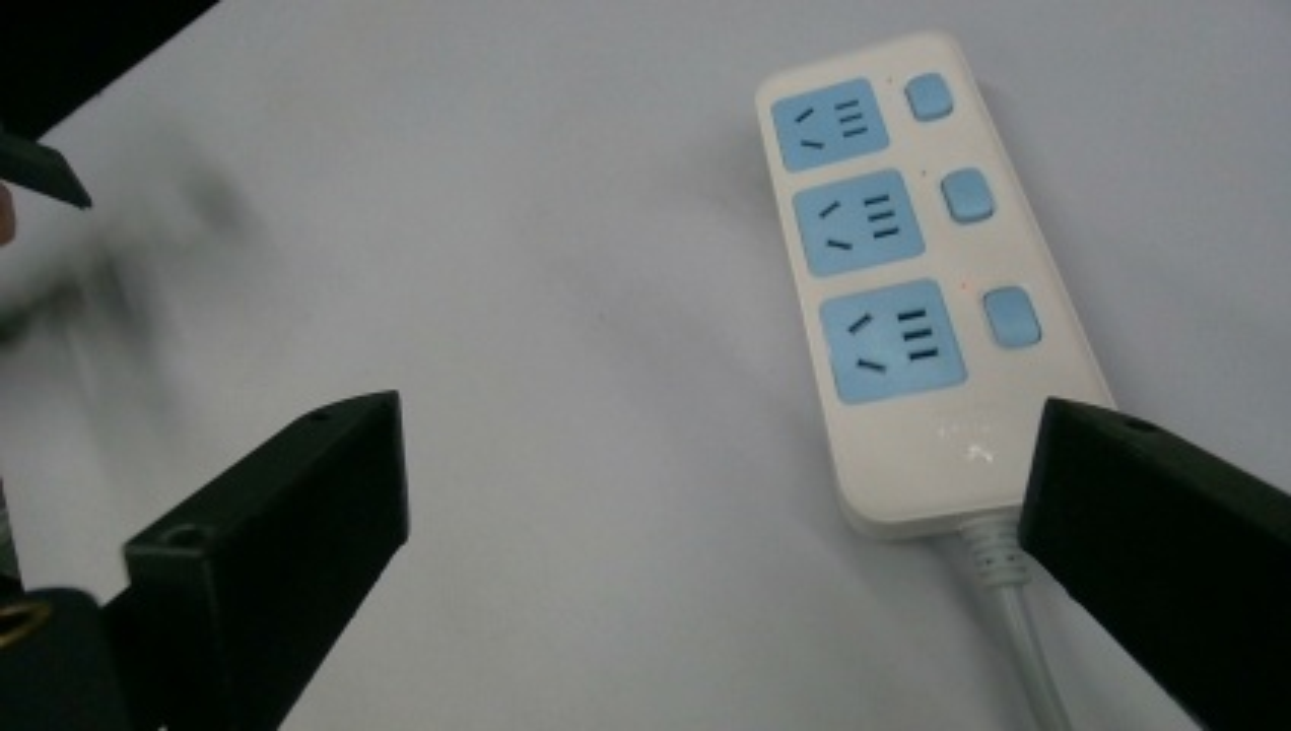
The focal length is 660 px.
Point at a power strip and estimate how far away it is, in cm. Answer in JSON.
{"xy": [948, 342], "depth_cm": 18.1}
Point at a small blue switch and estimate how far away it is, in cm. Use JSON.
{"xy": [1009, 312], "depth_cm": 18.0}
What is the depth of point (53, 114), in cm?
45.6
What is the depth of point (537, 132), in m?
0.30
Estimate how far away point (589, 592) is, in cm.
21.0
